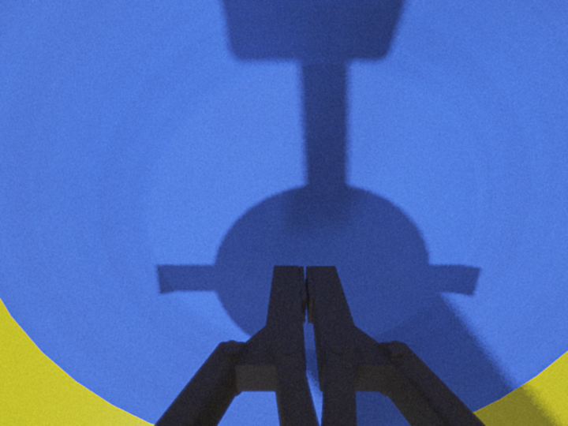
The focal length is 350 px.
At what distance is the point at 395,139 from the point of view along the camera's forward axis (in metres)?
0.117

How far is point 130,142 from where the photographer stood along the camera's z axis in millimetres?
112

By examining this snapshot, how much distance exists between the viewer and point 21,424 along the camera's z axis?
0.194m

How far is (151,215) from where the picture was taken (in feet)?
0.422

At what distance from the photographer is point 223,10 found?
9.2 cm

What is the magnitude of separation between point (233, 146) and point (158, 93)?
0.090ft

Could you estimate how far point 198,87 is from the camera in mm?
106

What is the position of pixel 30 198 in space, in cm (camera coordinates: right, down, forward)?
(-7.9, -0.5, 10.9)

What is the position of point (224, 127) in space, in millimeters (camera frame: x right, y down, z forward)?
(-19, -28, 114)

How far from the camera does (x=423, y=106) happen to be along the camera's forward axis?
0.112 metres

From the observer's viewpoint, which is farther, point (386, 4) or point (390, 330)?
point (390, 330)

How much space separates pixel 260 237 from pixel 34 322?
0.284 ft

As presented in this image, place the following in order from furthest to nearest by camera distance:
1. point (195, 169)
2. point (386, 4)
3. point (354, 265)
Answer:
point (354, 265)
point (195, 169)
point (386, 4)

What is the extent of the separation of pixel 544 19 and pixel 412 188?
2.30 inches

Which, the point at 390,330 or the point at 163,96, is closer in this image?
the point at 163,96

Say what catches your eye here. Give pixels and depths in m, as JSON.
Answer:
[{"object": "plate", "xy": [284, 169], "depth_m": 0.121}]

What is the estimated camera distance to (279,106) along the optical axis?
0.364 feet

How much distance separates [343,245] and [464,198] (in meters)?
0.047
